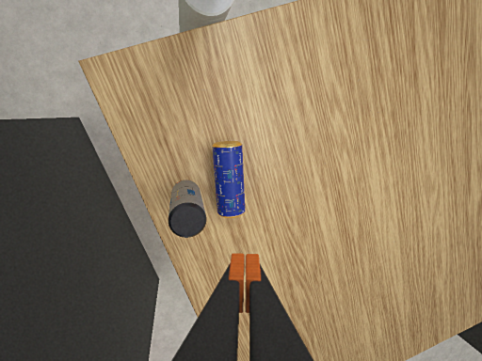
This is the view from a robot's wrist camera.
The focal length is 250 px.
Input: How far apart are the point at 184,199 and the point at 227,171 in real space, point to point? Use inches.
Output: 4.0
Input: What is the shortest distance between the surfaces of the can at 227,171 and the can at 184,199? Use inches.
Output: 1.0
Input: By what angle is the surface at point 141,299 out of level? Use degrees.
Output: 90
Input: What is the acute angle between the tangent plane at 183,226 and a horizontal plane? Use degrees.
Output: 0
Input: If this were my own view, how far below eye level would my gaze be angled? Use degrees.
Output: 70
